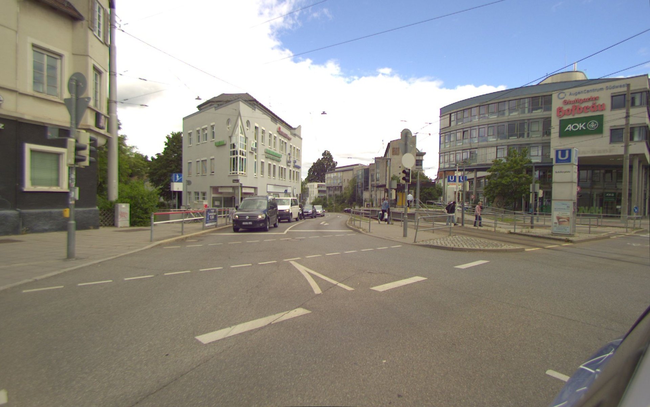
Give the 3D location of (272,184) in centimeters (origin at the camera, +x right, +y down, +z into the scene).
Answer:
(-556, -165, 3850)

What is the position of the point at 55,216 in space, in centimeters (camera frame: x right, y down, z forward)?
(-1119, 69, 1417)

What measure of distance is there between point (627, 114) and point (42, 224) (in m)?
49.6

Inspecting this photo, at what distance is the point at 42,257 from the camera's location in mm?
8234

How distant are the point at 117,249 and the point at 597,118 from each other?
46.5m

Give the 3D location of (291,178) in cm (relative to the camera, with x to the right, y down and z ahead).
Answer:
(-407, -276, 4670)

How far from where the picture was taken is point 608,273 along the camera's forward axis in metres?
7.10

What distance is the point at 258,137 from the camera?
112ft

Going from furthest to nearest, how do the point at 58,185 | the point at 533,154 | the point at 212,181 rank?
the point at 533,154, the point at 212,181, the point at 58,185

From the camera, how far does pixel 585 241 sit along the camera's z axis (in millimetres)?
13184

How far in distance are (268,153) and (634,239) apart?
30.5 metres

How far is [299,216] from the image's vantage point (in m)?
29.1

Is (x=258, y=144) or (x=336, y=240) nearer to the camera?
(x=336, y=240)

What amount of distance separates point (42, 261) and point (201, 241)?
478 centimetres

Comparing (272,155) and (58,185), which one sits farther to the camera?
(272,155)

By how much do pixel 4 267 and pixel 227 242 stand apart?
5752 millimetres

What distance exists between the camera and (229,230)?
55.4 feet

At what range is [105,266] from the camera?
24.0 ft

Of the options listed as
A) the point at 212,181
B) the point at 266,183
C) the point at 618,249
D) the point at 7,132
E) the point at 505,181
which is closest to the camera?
the point at 618,249

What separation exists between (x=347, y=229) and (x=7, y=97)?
1479cm

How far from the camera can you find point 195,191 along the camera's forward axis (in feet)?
122

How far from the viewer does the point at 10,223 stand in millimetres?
12558
